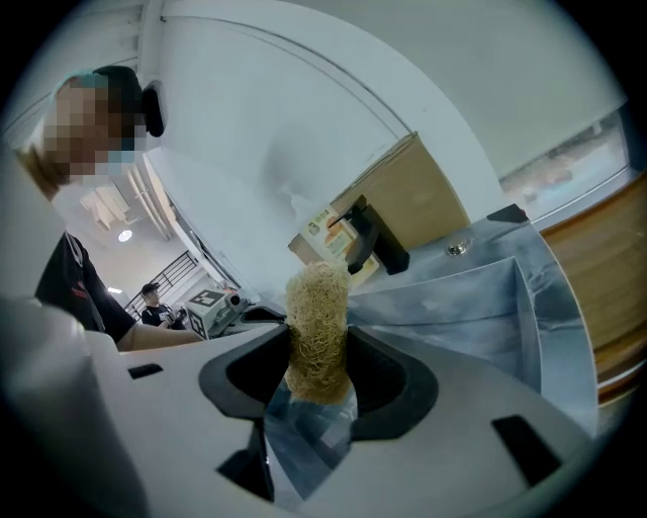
Tell me how far into the scene the surface at (373,181) sits, measured from the camera. Use cm. Number only.
Answer:
30.1
Depth to the surface at (222,168), please. Use cm. Number only.
Answer:
63.0
distance from the surface at (446,314) to the surface at (383,282)? Use cm. Number only.
Answer:
14.1
What's the camera's distance to the surface at (383,282)? Use cm. Number only.
Answer:
31.2
